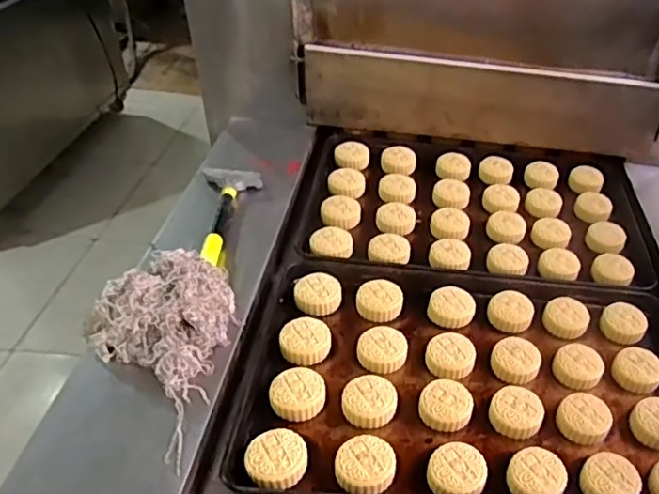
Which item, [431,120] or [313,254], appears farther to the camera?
[431,120]

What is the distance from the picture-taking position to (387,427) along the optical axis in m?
0.690

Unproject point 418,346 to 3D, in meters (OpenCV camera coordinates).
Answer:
(0.129, 0.142, 0.797)

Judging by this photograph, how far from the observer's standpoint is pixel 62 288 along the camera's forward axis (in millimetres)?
2192

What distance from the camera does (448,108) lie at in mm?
1138

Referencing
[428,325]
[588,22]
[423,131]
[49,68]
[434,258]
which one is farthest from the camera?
[49,68]

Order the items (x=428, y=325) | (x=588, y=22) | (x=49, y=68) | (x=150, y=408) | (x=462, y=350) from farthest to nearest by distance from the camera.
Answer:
(x=49, y=68), (x=588, y=22), (x=428, y=325), (x=462, y=350), (x=150, y=408)

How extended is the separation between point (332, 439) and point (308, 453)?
0.108ft

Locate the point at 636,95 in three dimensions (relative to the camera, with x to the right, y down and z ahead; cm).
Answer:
(57.6, -28.5, 103.7)

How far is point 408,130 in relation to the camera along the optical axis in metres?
1.171

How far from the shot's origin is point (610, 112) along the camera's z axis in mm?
1079

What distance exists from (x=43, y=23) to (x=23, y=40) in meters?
0.124

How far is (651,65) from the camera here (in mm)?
1033

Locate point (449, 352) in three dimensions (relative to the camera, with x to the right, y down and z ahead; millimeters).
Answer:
(164, 143, 749)

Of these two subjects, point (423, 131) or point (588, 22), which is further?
point (423, 131)

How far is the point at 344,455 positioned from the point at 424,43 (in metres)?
0.788

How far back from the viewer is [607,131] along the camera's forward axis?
1106 mm

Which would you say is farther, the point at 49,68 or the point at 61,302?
the point at 49,68

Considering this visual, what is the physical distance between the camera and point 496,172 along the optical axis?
112.5cm

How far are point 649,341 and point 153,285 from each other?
0.699 m

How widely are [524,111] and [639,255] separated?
0.382 meters

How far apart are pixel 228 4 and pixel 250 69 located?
0.114 m

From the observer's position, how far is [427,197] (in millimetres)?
1085
